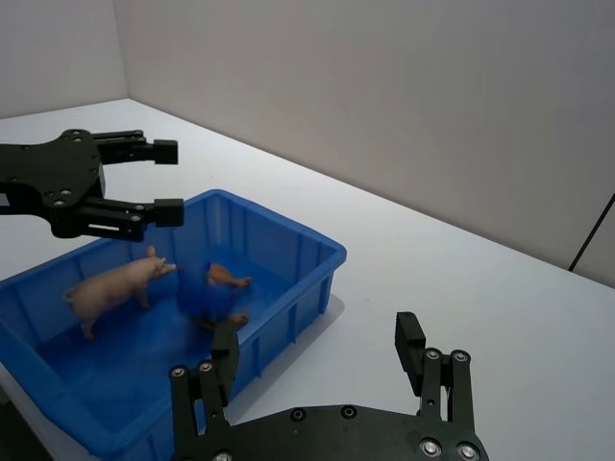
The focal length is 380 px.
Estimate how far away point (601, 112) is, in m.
0.40
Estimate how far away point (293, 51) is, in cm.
59.7
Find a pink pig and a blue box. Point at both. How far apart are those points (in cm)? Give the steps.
Pink pig: pixel (110, 288), depth ≈ 32.1 cm
Blue box: pixel (103, 388), depth ≈ 29.4 cm
Gap across the image ≈ 7.5 cm
Depth gap = 32.1 - 29.4 = 2.7 cm
Distance = √(gap across the image² + depth gap²) = √(7.5² + 2.7²) = 8.0 cm
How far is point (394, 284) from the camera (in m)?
0.43
